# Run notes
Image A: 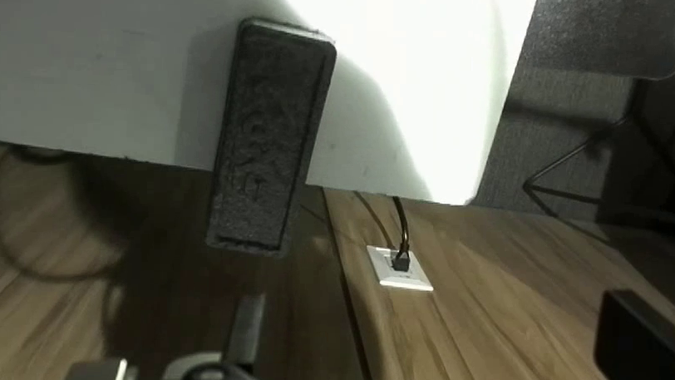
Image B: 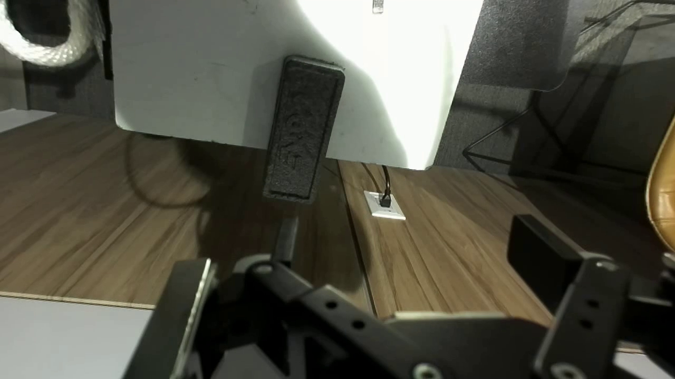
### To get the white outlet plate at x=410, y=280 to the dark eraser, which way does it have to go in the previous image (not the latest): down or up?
up

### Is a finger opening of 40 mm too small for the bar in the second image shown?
yes

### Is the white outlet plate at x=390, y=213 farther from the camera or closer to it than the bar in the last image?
farther

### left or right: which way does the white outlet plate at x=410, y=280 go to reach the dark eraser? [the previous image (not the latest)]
left

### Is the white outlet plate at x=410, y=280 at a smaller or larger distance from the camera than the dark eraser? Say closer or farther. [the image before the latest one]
farther

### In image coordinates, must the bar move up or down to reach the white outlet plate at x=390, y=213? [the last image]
down

